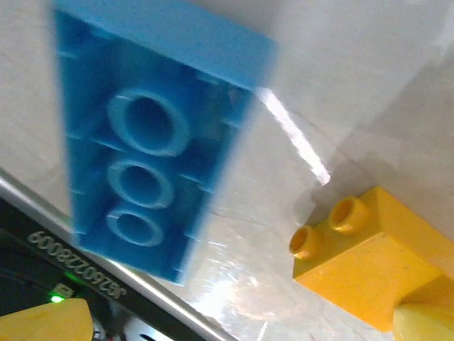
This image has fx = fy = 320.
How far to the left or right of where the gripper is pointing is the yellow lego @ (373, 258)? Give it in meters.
right by 0.030 m
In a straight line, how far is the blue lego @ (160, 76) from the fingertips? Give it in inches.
about 2.7 in
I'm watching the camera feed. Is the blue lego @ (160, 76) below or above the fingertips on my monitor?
above
